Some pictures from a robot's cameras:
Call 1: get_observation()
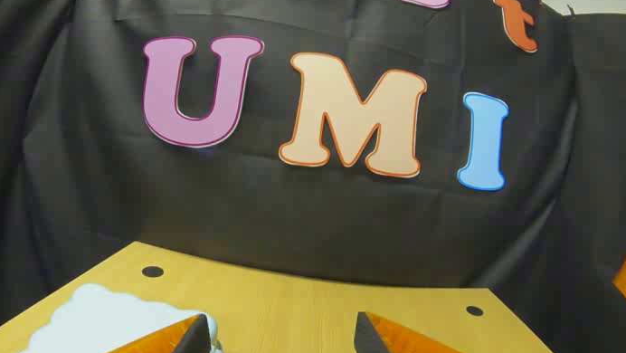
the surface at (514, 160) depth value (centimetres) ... 68.3
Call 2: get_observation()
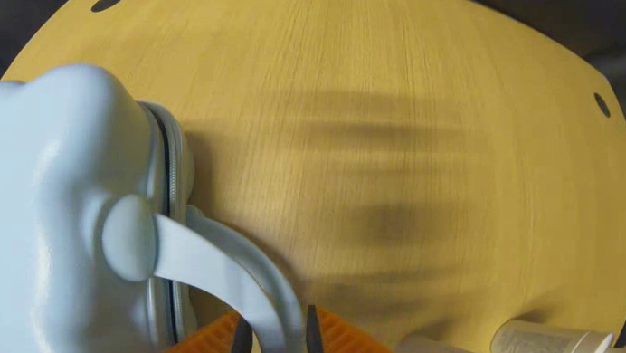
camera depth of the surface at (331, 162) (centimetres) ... 21.5
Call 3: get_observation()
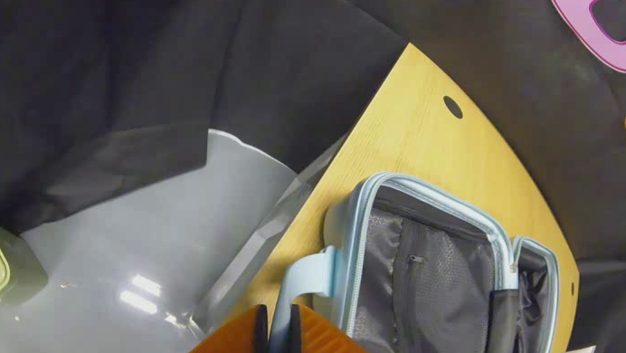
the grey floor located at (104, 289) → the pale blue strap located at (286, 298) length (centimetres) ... 69.5
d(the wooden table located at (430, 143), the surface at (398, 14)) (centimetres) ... 34.9
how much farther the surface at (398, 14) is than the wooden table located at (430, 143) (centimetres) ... 11.4
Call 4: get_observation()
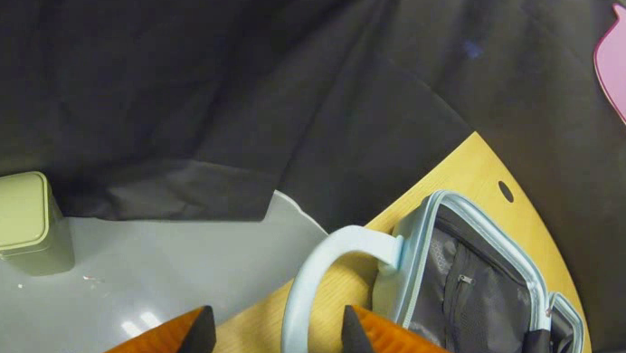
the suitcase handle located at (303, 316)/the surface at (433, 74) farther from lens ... surface at (433, 74)
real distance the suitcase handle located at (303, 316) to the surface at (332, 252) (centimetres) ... 4.3
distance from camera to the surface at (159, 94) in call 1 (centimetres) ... 58.1
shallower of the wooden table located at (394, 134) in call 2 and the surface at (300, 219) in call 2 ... surface at (300, 219) in call 2
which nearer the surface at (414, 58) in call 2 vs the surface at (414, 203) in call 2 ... surface at (414, 203) in call 2
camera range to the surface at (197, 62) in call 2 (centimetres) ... 22.9
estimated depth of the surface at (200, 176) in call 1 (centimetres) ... 62.4
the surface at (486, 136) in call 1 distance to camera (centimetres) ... 66.4
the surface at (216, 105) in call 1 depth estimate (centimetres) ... 59.7
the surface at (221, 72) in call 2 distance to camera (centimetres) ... 22.9
